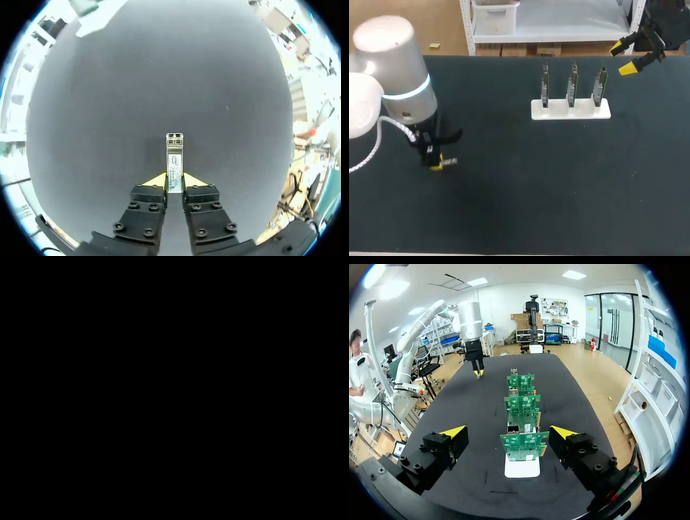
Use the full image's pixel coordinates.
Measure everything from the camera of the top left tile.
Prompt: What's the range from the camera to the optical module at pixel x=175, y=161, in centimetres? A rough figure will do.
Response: 10 cm

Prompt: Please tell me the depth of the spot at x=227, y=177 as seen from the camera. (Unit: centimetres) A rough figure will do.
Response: 11 cm

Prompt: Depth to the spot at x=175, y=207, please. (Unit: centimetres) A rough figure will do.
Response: 11 cm

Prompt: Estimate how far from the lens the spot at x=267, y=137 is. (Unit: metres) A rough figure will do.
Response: 0.11 m

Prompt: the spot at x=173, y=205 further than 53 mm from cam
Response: Yes

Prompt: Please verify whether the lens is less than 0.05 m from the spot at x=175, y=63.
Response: No

